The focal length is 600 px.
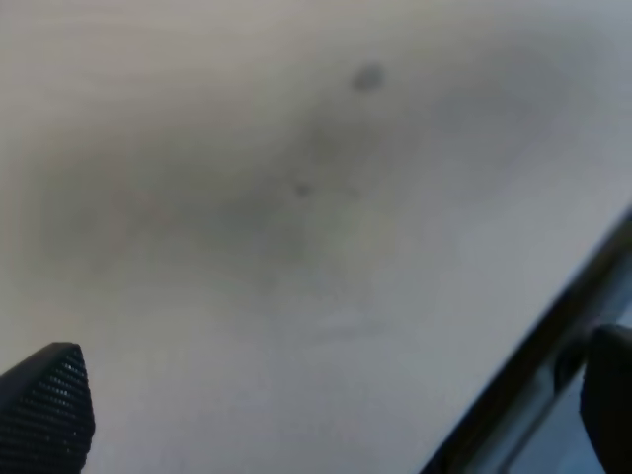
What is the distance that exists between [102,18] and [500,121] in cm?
28.2

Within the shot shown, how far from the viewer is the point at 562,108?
15.32 inches

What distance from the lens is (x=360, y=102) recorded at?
0.398m

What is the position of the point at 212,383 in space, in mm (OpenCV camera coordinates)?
(-62, 85, 353)

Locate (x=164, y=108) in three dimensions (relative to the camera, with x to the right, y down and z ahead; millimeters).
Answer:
(-103, -87, 404)

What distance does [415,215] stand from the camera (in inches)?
14.74

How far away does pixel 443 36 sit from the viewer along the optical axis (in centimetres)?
40.9

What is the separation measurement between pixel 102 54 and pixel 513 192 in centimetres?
29.0

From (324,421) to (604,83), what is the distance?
27.7 cm

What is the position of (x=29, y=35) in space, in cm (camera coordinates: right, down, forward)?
(-20.2, -14.2, 42.4)

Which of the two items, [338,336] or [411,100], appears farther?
[411,100]

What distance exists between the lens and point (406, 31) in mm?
411

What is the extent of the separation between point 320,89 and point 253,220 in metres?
0.101

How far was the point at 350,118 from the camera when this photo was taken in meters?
0.395

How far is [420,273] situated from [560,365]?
94 millimetres

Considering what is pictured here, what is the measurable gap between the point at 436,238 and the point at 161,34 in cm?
23.5

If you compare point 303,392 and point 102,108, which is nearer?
point 303,392

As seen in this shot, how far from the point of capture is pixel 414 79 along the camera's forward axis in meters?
0.401

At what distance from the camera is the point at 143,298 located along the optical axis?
1.211ft

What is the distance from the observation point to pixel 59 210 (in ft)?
1.271

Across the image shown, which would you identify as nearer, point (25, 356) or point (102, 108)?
point (25, 356)
